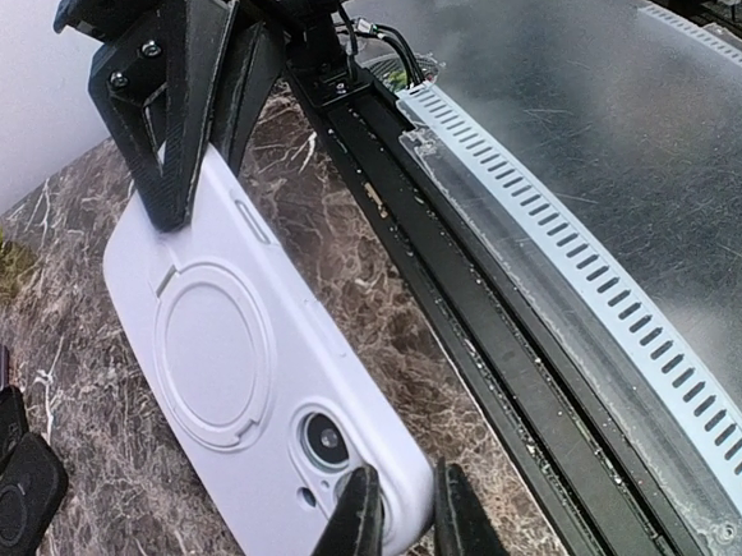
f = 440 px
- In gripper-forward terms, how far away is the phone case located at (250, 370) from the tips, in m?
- 0.025 m
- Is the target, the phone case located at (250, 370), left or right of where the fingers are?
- left
